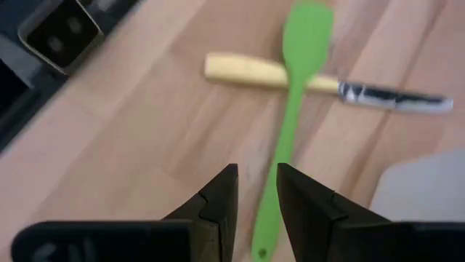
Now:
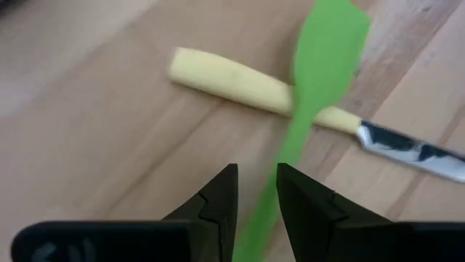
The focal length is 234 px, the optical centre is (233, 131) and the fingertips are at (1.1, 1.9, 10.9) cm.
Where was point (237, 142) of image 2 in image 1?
[254, 114]
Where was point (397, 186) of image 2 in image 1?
[372, 124]
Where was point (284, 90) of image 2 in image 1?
[281, 71]
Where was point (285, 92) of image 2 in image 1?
[282, 71]
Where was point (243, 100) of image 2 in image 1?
[254, 83]
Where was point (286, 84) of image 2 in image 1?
[282, 65]
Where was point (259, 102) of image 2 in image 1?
[265, 84]
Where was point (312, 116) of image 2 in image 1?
[304, 86]
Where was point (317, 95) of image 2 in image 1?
[305, 72]
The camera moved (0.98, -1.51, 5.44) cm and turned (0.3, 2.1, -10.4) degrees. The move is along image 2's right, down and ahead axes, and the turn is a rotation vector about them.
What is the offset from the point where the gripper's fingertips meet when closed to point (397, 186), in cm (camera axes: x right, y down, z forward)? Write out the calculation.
Same point in image 1: (372, 124)
Lens distortion: small
Without the rotation = (372, 124) rotated by (-0.3, -2.1, 10.4) degrees = (360, 149)
Disparity in x = 360 - 397 = -37 px
Pixels from centre = 360 - 233 = 127 px
Depth = (focal length × move right - pixels from centre × move ahead) / disparity = (234 × 0.98 - 127 × 5.44) / (-37) = (229.32 - 690.88) / (-37) = -461.56 / (-37) = 12.5 cm
Right of the camera = (x - centre x) × depth / focal length = (397 - 233) × 12.5 / 234 = 8.8 cm
Down from the camera = (y - centre y) × depth / focal length = (186 - 131) × 12.5 / 234 = 2.9 cm
From the fingertips = (right, down, depth) - fingertips = (8.8, 2.9, 12.5) - (1.1, 1.9, 10.9) = (7.7, 1.0, 1.6) cm
Between the fingers? no
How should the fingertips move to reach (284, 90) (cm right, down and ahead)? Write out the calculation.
Same point in image 1: (281, 71)
Lens distortion: small
Without the rotation = (281, 71) rotated by (-0.3, -2.1, 10.4) degrees = (282, 82)
Disparity in y = 82 - 90 = -8 px, too small to triangulate
Depth ≈ 10.9 cm
Right of the camera = (x - centre x) × depth / focal length = (284 - 233) × 10.9 / 234 = 2.4 cm
Down from the camera = (y - centre y) × depth / focal length = (90 - 131) × 10.9 / 234 = -1.9 cm
From the fingertips = (right, down, depth) - fingertips = (2.4, -1.9, 10.9) - (1.1, 1.9, 10.9) = (1.3, -3.8, 0.0) cm
Between the fingers? no
